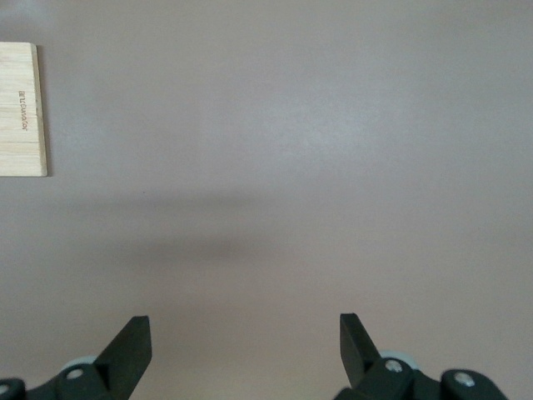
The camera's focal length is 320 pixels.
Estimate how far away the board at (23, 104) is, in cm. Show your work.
Physical span ≈ 23.8 cm
Edges: (23, 42), (23, 176)
Span in pixels = 176 − 42 = 134 px
Depth = focal length × physical span ÷ span in pixels = 320 × 23.8 ÷ 134 = 56.8 cm
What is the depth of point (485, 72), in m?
0.587
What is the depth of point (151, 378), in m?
0.674
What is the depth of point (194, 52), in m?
0.586
